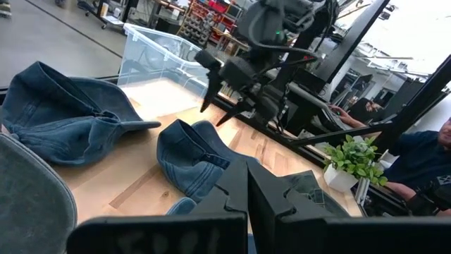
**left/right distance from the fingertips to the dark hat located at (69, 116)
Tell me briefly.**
10.7 inches to the left or so.

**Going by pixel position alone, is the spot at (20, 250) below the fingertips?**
Yes.

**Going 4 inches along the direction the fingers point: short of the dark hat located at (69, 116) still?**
yes

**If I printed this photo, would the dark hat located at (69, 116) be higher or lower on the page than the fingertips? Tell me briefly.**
The dark hat located at (69, 116) is higher in the photo.

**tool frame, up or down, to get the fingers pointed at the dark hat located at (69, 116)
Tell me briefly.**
The gripper should go down.

